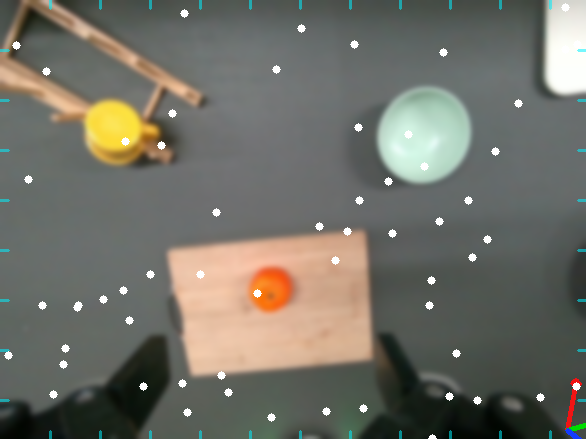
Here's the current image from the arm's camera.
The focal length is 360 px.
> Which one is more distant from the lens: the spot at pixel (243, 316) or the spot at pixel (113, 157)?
spot at pixel (243, 316)
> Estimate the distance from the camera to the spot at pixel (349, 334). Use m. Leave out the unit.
0.623
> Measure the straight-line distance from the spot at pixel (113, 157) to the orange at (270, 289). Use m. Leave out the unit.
0.294
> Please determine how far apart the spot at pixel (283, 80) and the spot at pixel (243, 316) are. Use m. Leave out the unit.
0.396
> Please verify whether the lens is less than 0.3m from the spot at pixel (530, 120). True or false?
False
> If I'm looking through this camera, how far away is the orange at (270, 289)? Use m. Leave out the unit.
0.544
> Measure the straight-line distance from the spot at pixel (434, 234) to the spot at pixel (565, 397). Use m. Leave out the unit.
0.422
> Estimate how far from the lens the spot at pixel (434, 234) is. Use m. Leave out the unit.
0.598
